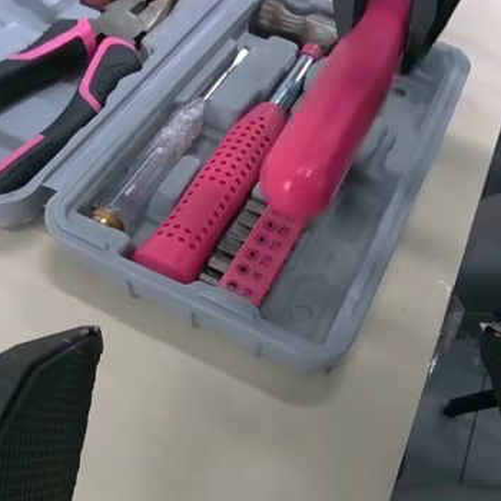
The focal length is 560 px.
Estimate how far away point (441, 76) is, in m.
0.283
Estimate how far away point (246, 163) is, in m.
0.227
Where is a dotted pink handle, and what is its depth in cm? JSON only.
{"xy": [215, 198], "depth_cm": 21.5}
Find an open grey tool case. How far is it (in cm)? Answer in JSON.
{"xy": [265, 328], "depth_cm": 18.5}
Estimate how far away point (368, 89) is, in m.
0.163
